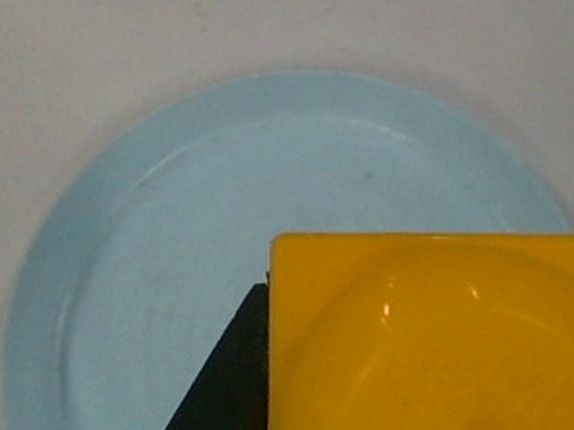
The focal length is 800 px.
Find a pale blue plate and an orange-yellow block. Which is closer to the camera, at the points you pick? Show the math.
Pale blue plate: at (194, 243), depth ≈ 26.9 cm
Orange-yellow block: at (455, 419), depth ≈ 6.2 cm
Compare the depths: 6.2 < 26.9
Closer: orange-yellow block
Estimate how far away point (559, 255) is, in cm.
7.8
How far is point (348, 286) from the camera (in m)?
0.075
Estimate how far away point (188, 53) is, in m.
0.317
